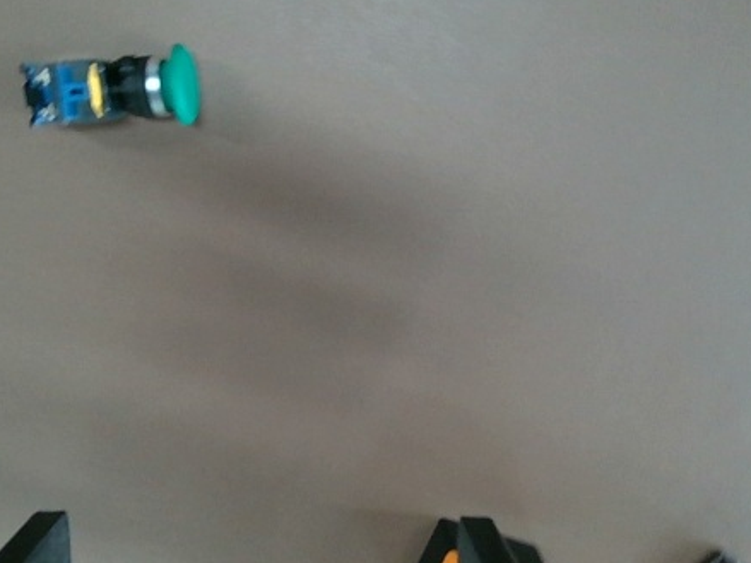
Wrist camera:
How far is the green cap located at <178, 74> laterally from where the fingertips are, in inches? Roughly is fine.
2 inches to the left, more or less.

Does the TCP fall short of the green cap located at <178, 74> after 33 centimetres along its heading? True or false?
false

